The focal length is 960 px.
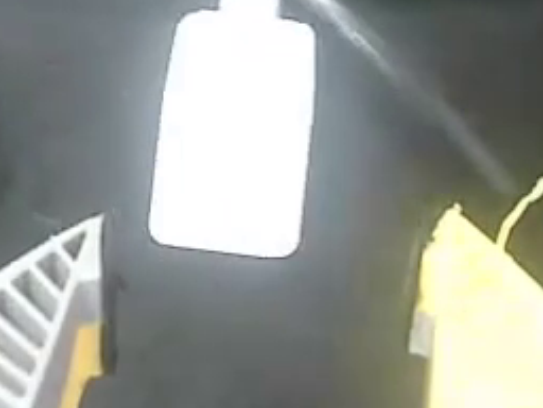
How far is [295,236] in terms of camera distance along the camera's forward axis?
0.20 meters

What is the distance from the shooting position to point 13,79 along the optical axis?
8.45 inches

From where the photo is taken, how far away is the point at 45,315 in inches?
4.40

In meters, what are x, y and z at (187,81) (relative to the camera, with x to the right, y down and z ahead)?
(-0.018, -0.026, 0.202)

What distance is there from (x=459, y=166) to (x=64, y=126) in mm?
88

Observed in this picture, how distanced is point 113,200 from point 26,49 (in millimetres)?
40

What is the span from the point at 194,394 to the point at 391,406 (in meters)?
0.04

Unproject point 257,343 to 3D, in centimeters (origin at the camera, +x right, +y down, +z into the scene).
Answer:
(-0.3, 3.1, 21.8)

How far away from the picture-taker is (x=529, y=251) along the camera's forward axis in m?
0.22

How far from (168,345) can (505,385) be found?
127 millimetres

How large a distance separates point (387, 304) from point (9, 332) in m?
0.12

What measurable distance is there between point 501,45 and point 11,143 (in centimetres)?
11.2

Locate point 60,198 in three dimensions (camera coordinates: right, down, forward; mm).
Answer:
(-47, -1, 214)

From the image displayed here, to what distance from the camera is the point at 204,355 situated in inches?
8.58

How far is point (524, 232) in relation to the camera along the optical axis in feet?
0.72

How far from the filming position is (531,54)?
21.9 cm

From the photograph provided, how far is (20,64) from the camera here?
21.5cm

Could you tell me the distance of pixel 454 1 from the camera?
218mm
